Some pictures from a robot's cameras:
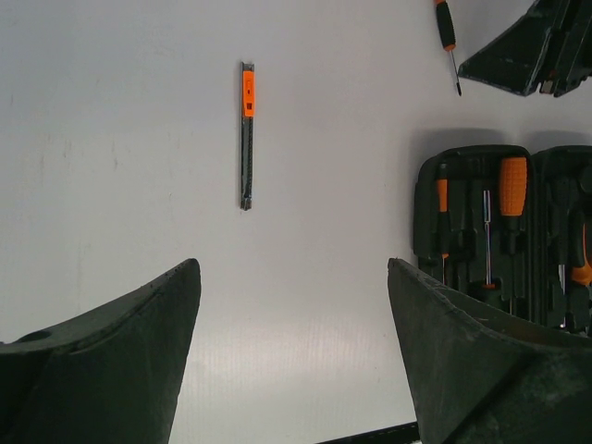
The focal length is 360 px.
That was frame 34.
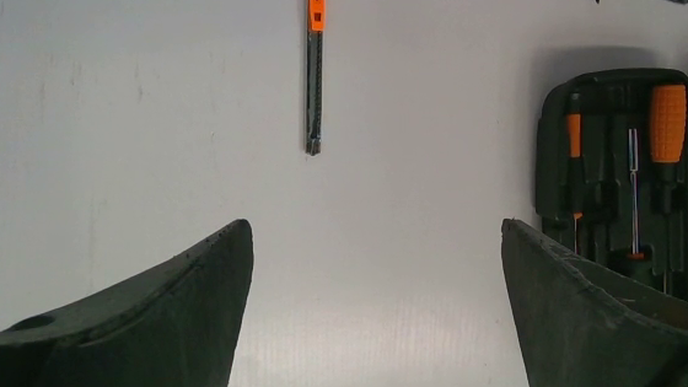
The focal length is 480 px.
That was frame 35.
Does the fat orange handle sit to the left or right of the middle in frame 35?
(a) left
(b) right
b
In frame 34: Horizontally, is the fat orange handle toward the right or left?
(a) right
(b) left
a
